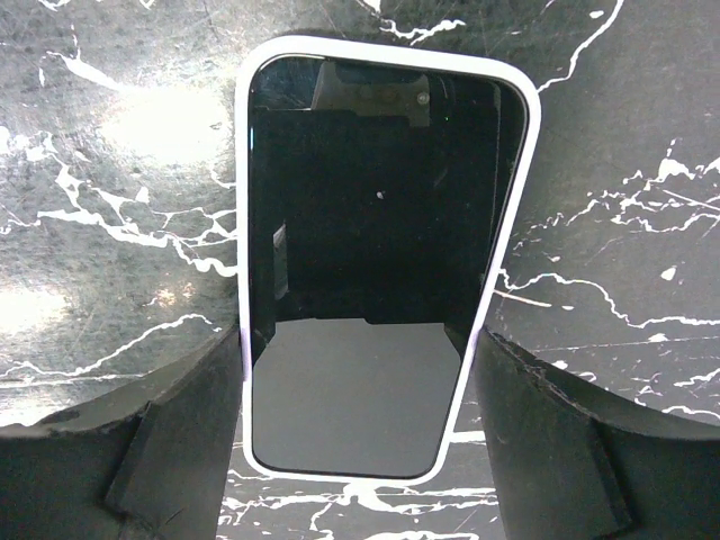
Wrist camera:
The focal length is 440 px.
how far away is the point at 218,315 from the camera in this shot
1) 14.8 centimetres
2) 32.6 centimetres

1

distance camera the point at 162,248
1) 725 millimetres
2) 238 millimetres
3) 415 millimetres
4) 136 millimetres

4

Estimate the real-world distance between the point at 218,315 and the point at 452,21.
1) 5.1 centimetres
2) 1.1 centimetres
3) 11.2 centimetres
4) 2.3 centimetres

3

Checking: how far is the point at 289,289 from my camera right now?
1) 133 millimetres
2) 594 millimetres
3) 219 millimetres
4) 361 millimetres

1

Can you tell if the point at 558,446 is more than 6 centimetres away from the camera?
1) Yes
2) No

1

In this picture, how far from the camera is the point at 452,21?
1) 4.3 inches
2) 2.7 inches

1

